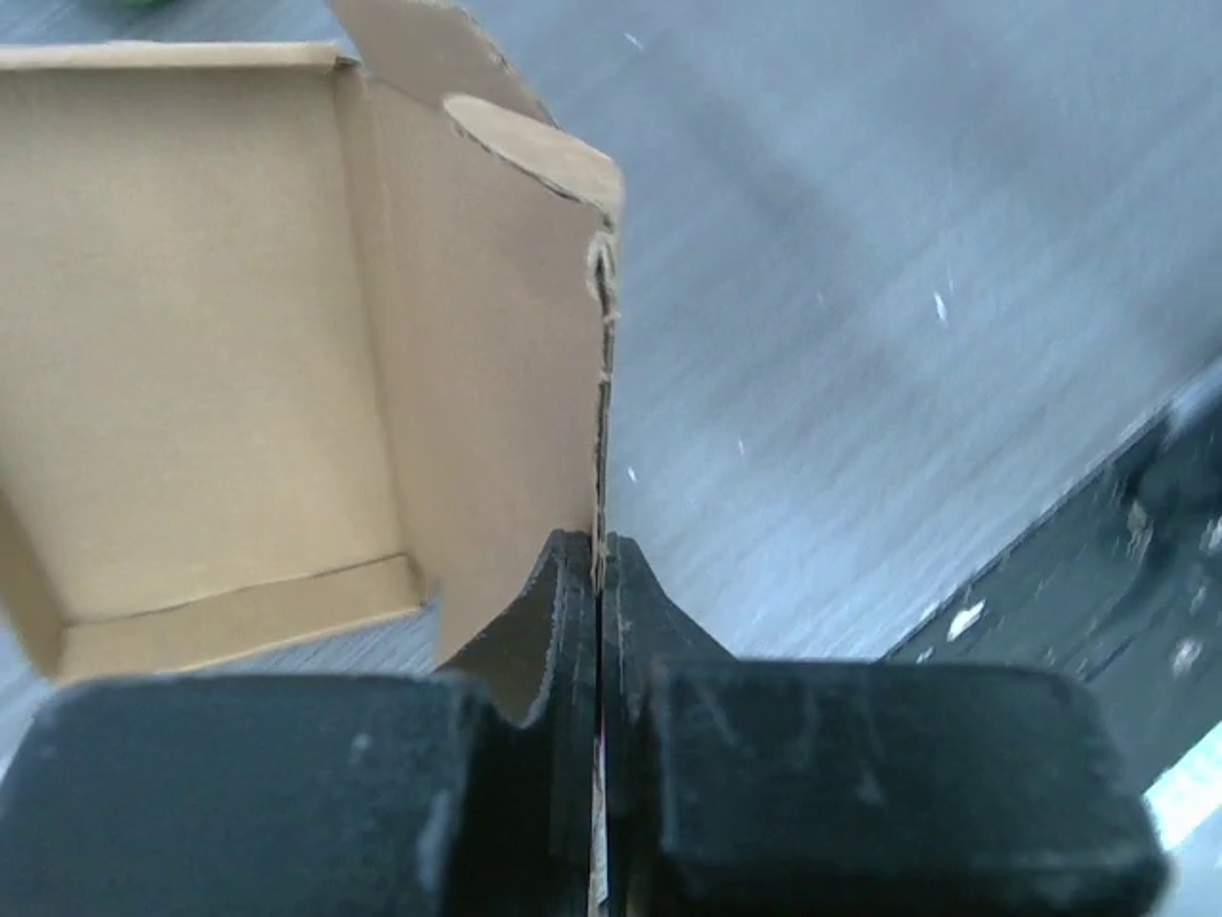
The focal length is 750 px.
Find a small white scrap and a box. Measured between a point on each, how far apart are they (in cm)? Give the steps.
Small white scrap: pixel (969, 616), depth ≈ 31.5 cm
Box: pixel (308, 310), depth ≈ 27.3 cm
Difference in the image plane ≈ 28.8 cm
Depth difference = 31.5 - 27.3 = 4.2 cm
Total distance = √(difference in the image plane² + depth difference²) = √(28.8² + 4.2²) = 29.1 cm
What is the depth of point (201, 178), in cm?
24.1
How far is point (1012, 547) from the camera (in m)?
0.319
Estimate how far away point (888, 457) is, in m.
0.326
